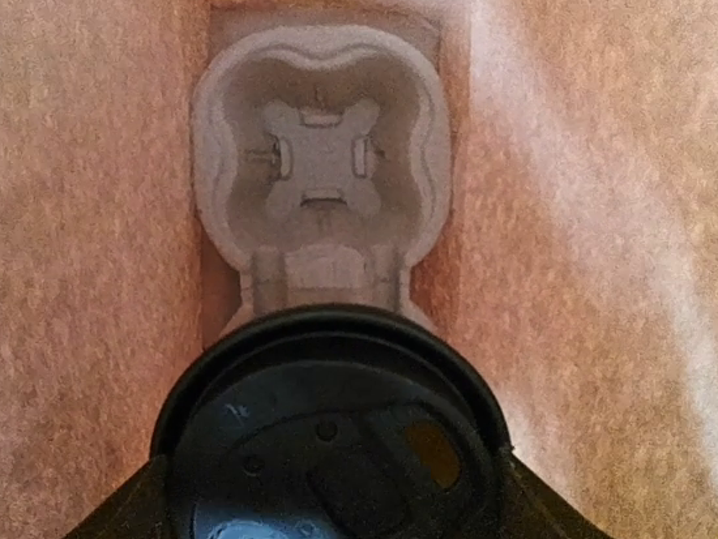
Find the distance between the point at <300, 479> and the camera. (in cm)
About 8.0 cm
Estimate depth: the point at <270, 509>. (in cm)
About 7.8 cm
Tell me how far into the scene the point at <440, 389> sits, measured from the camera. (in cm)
About 8.8 cm
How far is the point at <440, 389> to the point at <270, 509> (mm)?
About 41 mm
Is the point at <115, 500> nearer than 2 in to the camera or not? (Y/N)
N
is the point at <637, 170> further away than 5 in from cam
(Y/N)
N
